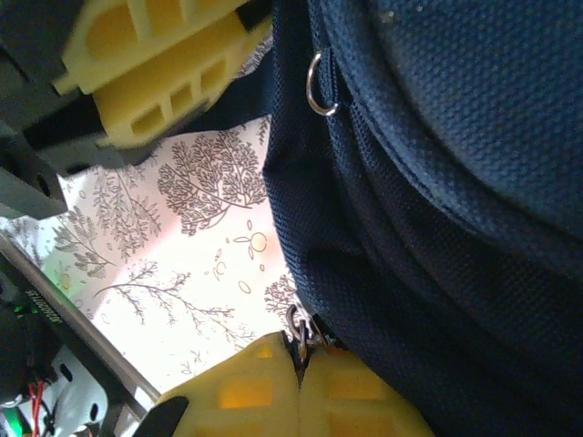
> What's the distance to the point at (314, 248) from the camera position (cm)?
9.2 centimeters
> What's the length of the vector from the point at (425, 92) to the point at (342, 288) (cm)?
4.7 centimeters
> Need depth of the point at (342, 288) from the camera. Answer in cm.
8.6 centimeters
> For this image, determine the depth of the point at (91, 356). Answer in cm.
21.9 centimeters
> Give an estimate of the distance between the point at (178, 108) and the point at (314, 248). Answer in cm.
5.6 centimeters
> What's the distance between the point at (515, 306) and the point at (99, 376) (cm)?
22.3 centimeters
